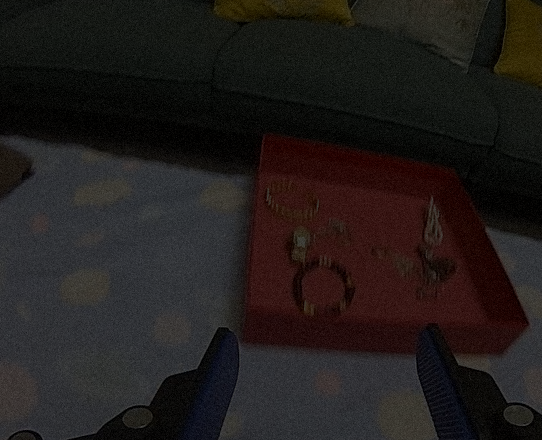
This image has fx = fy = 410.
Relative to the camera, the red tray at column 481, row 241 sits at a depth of 15.5 inches.
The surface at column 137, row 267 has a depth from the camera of 13.9 inches.
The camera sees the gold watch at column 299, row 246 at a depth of 15.0 inches.
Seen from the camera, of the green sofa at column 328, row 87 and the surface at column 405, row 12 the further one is the surface at column 405, row 12.
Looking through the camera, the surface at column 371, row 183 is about 19.3 inches away.
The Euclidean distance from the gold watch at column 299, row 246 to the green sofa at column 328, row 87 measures 24.4 inches.
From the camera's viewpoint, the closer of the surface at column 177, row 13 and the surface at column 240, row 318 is the surface at column 240, row 318.
